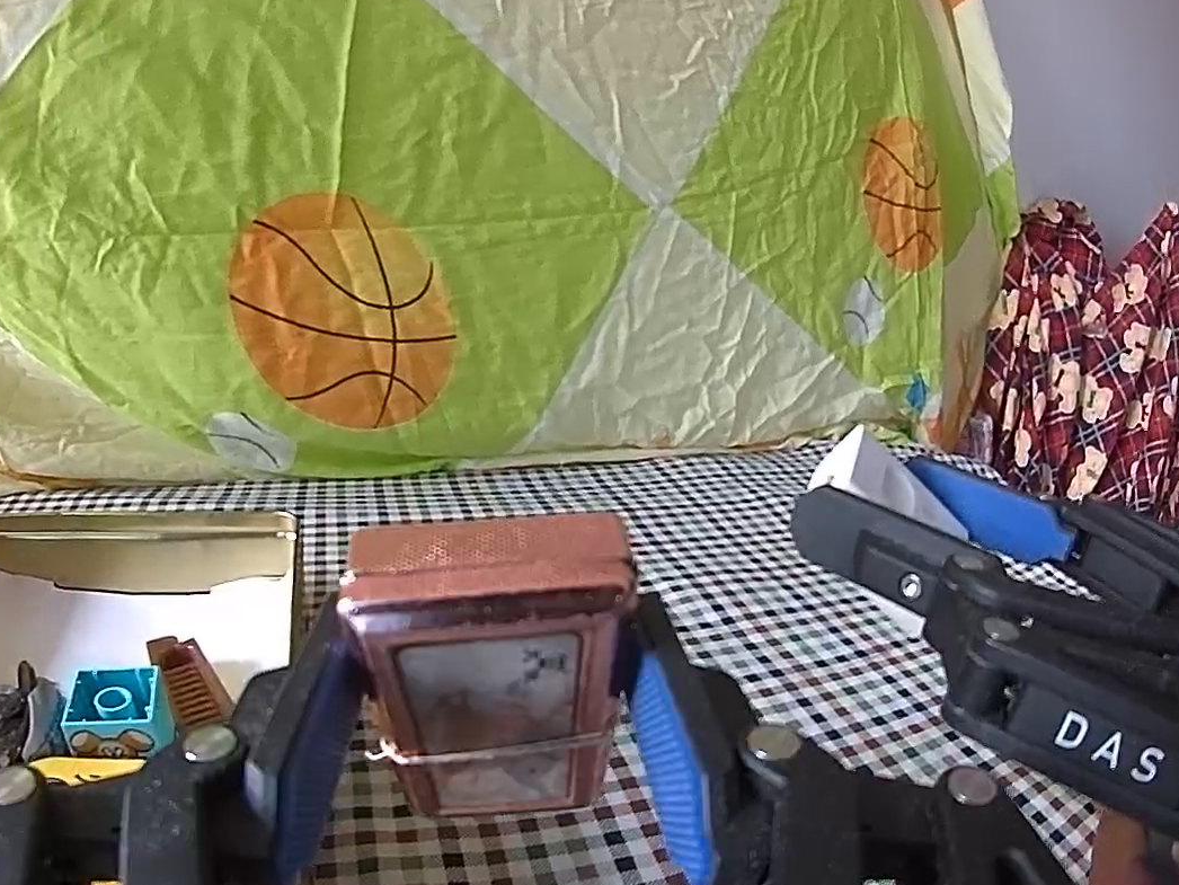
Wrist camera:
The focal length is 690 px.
(1) the copper-edged box broader than 7.5 cm
Solution: No
